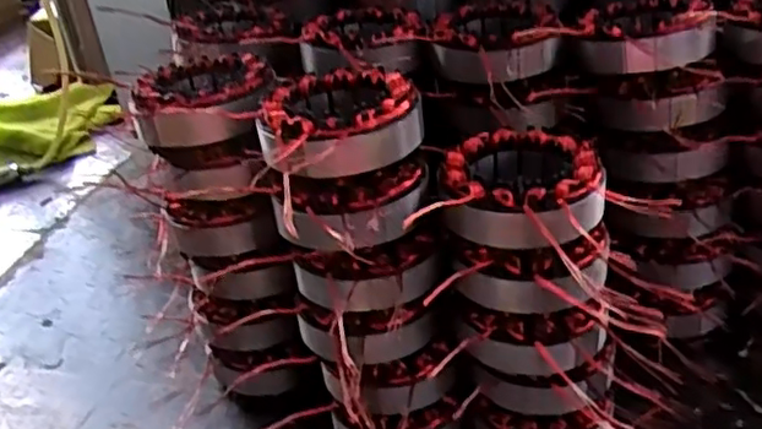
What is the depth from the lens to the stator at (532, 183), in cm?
41.0
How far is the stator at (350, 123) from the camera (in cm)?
41.2
